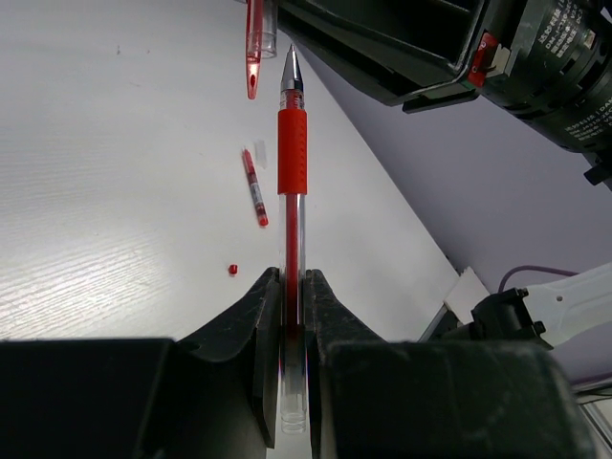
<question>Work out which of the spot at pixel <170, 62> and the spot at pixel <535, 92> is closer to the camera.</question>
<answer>Between the spot at pixel <170, 62> and the spot at pixel <535, 92>, the one that comes first in depth is the spot at pixel <535, 92>.</answer>
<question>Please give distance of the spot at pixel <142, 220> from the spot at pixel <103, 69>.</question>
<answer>distance from the spot at pixel <142, 220> to the spot at pixel <103, 69> is roughly 197 millimeters</answer>
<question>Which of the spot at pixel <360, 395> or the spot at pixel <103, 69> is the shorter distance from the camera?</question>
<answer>Comparing how far the spot at pixel <360, 395> and the spot at pixel <103, 69> are from the camera, the nearer is the spot at pixel <360, 395>.</answer>
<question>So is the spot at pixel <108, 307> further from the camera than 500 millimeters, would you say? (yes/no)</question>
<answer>No</answer>
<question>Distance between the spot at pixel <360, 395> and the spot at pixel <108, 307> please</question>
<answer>The distance separating the spot at pixel <360, 395> and the spot at pixel <108, 307> is roughly 303 millimeters.</answer>
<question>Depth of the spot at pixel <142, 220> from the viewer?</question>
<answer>Relative to the camera, the spot at pixel <142, 220> sits at a depth of 345 millimeters.</answer>
